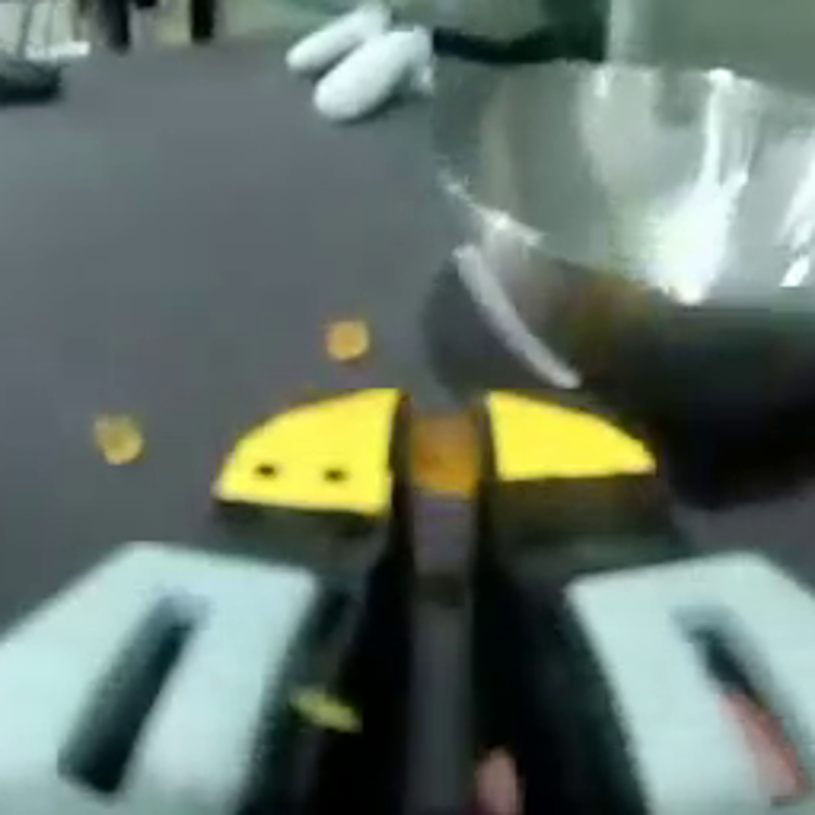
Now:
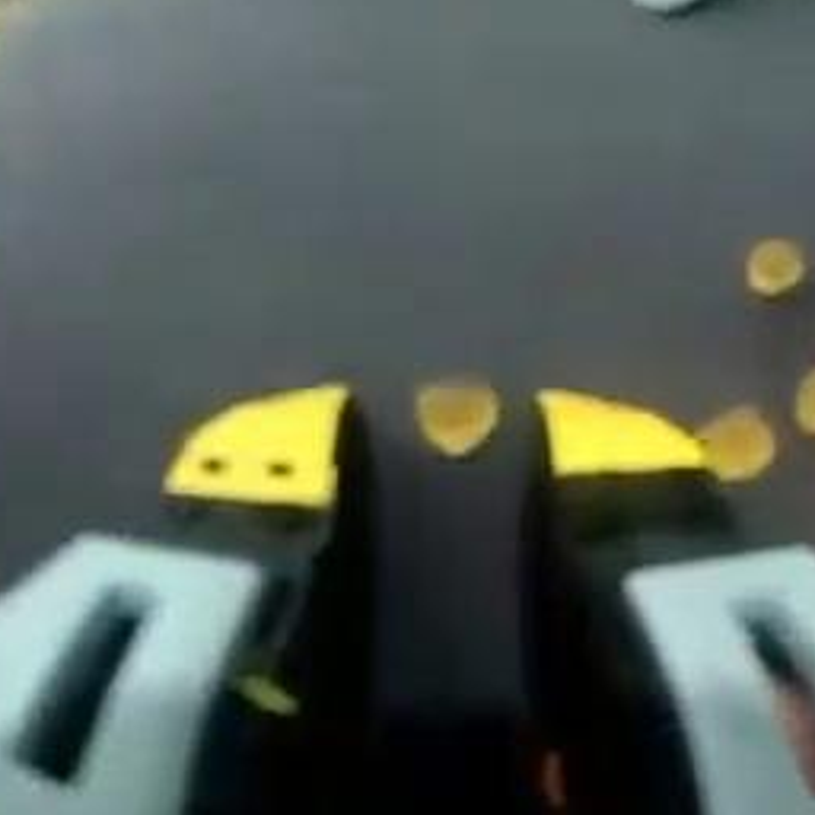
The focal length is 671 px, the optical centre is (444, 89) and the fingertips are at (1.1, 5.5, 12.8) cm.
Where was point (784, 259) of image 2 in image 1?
[356, 334]
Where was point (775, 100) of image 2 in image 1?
[411, 198]
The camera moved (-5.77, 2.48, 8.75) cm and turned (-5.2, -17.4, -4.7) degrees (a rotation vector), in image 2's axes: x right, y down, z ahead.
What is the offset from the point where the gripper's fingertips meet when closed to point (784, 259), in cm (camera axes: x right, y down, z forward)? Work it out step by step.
In image 1: (356, 334)
Lens distortion: too large to triangulate
Depth: about 16.0 cm
Right of the camera: about 9.2 cm
Down from the camera: about 4.6 cm
Offset = (right, down, depth) - fingertips = (9.2, 4.6, 16.0) - (1.1, 5.5, 12.8) = (8.1, -0.9, 3.2) cm
Between the fingers? no
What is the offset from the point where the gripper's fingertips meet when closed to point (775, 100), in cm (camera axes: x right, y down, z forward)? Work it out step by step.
In image 1: (411, 198)
Lens distortion: too large to triangulate
Depth: about 27.5 cm
Right of the camera: about 14.9 cm
Down from the camera: about 0.5 cm
Offset = (right, down, depth) - fingertips = (14.9, 0.5, 27.5) - (1.1, 5.5, 12.8) = (13.8, -5.0, 14.7) cm
Between the fingers? no
